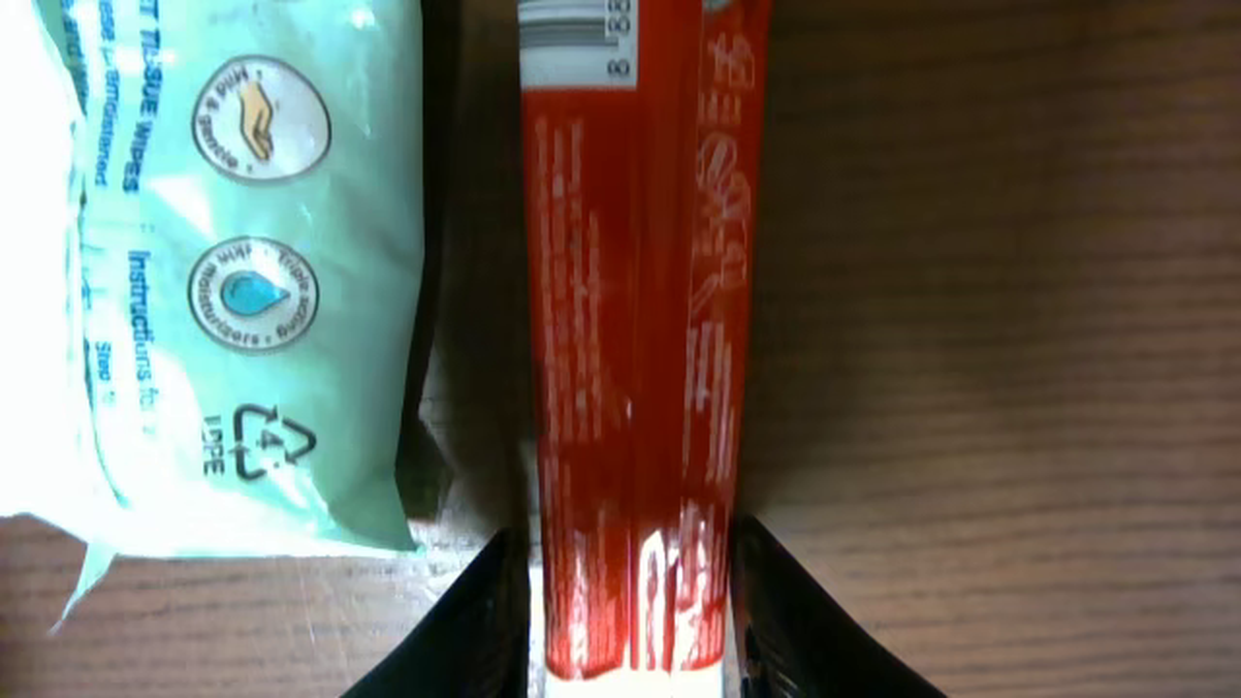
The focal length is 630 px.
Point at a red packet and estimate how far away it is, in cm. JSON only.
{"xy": [644, 68], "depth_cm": 7.0}
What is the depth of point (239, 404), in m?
0.072
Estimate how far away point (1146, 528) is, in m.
0.104
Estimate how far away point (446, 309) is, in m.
0.088
